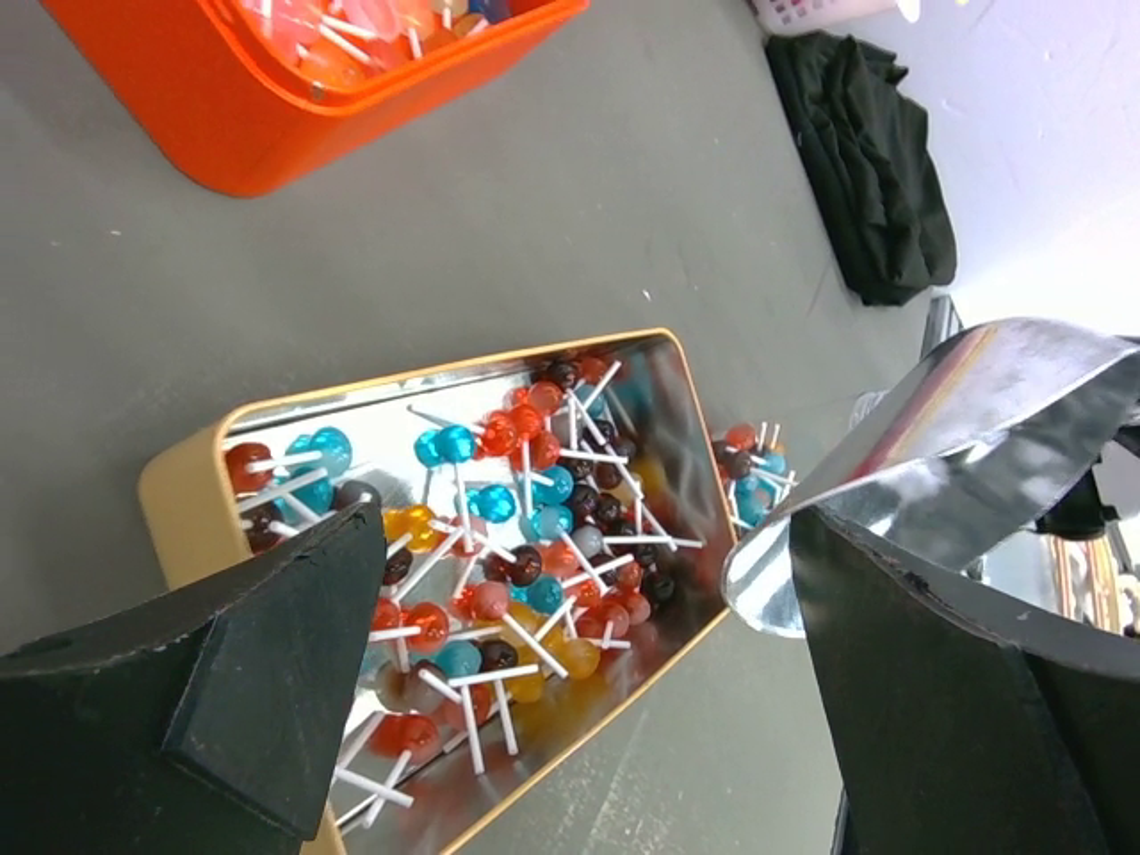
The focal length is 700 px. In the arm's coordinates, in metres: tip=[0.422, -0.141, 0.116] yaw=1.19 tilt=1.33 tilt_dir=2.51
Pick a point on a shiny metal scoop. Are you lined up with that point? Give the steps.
Shiny metal scoop: pixel (1010, 408)
Where the gripper would land, going straight down: (359, 570)
Error right in the image ≈ 0.051 m
Error up in the image ≈ 0.018 m
Image right, in the arm's axes = (cos(yaw), sin(yaw)) = (cos(1.19), sin(1.19)) = (0.372, 0.928)
Image up, in the arm's axes = (-sin(yaw), cos(yaw)) = (-0.928, 0.372)
Move = error right × image right + error up × image up = 0.051 × (0.372, 0.928) + 0.018 × (-0.928, 0.372) = (0.002, 0.054) m
New position = tip + move = (0.422, -0.141) + (0.002, 0.054) = (0.424, -0.087) m
Length of the move = √(0.002² + 0.054²) = 0.054 m
Lined up (within 0.02 m)? 0.054 ≥ 0.02, so no
